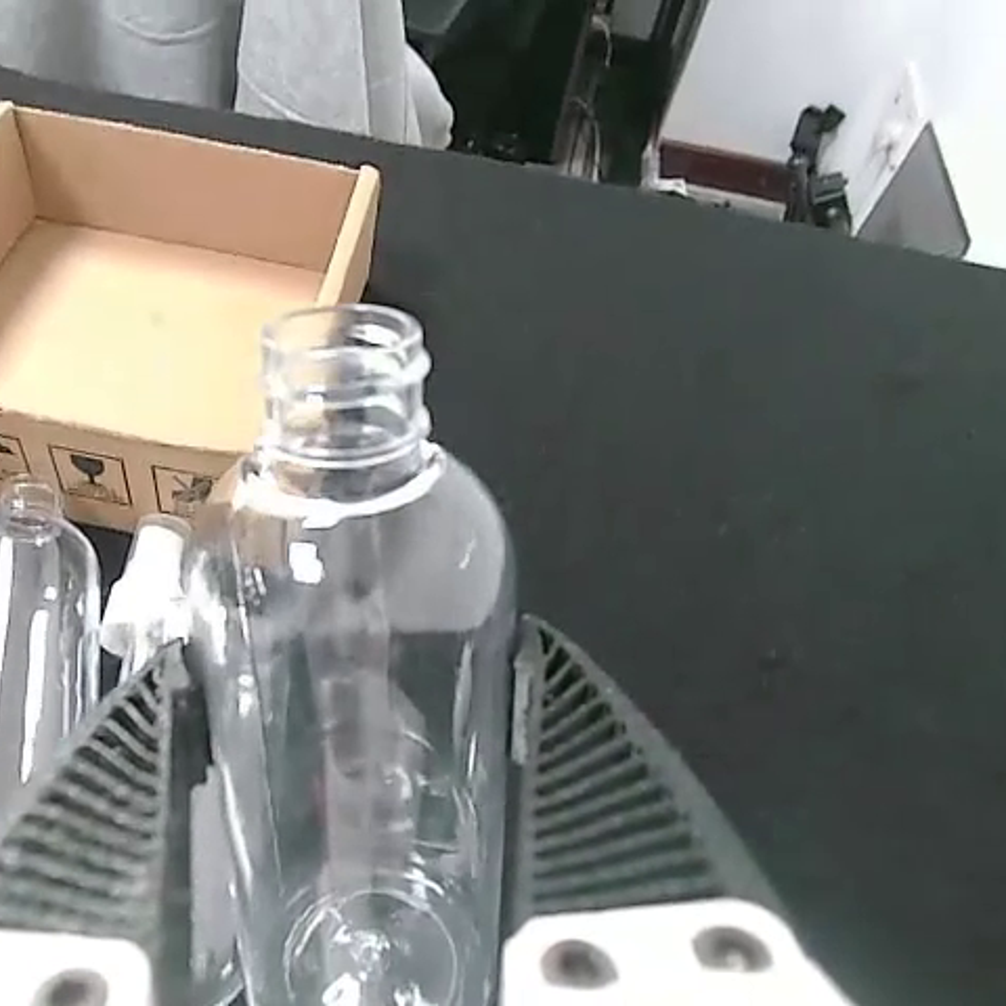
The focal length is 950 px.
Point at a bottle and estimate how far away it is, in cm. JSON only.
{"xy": [351, 581], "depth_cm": 10.9}
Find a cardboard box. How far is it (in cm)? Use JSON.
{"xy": [57, 304], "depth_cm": 37.1}
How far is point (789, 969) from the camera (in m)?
0.075
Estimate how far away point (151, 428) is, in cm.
33.4
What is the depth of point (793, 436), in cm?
35.4
